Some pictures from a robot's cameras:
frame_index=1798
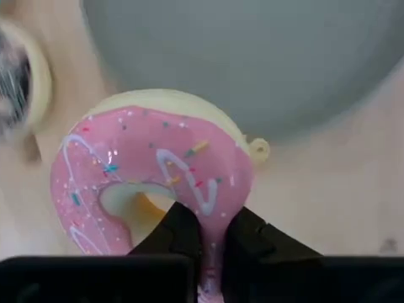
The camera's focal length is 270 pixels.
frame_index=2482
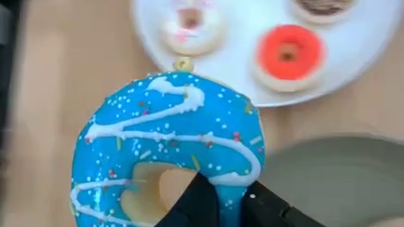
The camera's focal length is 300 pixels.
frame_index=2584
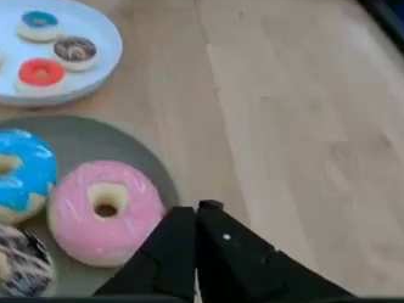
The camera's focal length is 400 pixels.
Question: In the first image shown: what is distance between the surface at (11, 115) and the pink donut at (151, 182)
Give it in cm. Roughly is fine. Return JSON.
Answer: {"estimate_cm": 15}

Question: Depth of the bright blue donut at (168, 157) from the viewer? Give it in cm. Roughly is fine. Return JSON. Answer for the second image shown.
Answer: {"estimate_cm": 9}

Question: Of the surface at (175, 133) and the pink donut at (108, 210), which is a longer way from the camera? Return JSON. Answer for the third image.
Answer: {"estimate": "surface at (175, 133)"}

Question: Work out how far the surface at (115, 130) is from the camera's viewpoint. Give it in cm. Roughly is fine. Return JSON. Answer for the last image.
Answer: {"estimate_cm": 34}

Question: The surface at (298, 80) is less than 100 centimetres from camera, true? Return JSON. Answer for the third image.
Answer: {"estimate": true}

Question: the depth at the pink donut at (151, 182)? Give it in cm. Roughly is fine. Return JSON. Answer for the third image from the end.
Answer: {"estimate_cm": 8}

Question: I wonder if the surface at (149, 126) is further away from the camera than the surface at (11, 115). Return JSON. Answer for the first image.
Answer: {"estimate": false}

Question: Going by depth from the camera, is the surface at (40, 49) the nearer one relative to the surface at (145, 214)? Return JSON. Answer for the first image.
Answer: {"estimate": false}

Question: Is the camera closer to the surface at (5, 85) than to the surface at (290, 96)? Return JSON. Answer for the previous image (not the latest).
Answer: {"estimate": false}

